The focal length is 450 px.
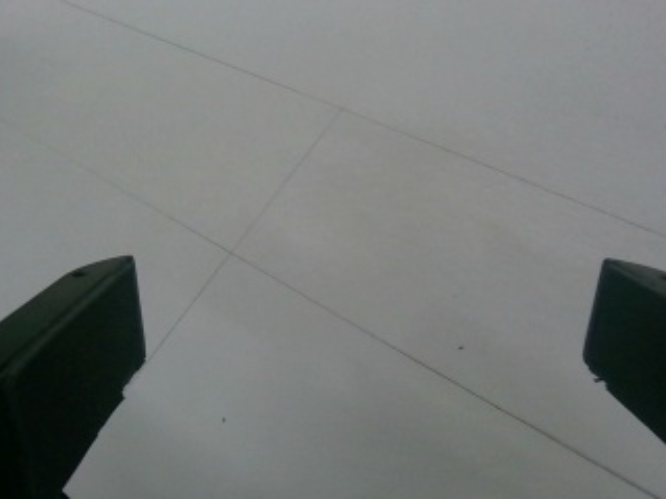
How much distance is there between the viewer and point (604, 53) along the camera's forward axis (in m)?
0.224

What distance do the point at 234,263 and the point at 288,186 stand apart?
44 millimetres

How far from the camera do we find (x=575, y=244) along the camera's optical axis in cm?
18.2

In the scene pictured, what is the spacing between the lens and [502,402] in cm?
15.9

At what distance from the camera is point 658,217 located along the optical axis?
183 millimetres

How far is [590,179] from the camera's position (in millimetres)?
194

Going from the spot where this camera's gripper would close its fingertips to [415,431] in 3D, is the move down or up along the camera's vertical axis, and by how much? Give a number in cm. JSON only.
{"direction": "down", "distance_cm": 5.5}

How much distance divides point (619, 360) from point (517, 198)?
11.8 cm

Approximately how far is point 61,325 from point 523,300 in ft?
0.516

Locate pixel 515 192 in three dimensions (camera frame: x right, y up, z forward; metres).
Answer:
(0.078, 0.024, 0.195)

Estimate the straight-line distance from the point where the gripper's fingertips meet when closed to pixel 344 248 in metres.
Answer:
0.081

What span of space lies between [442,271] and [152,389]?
12.4 cm

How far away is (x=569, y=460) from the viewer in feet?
0.489

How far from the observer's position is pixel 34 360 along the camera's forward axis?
0.059m

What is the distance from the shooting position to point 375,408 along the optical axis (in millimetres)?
163

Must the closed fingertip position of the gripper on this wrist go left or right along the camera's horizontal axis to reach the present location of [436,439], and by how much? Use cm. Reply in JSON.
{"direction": "right", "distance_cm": 3.0}

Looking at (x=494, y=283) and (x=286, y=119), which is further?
(x=286, y=119)

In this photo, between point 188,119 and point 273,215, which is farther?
point 188,119

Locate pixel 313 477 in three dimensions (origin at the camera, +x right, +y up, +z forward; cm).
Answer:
(-0.7, -7.9, 15.5)

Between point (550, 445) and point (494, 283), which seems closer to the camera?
point (550, 445)

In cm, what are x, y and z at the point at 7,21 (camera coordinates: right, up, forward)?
(-21.8, 15.3, 29.3)

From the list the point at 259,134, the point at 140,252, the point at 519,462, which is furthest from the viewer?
the point at 259,134

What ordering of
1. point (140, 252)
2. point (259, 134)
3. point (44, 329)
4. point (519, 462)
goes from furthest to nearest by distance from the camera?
point (259, 134), point (140, 252), point (519, 462), point (44, 329)

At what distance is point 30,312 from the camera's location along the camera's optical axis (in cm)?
6.7

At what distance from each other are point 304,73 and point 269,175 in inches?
2.61

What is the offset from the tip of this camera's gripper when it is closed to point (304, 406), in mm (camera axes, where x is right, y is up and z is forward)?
(-16, -49, 53)

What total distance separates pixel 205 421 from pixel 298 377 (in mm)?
39
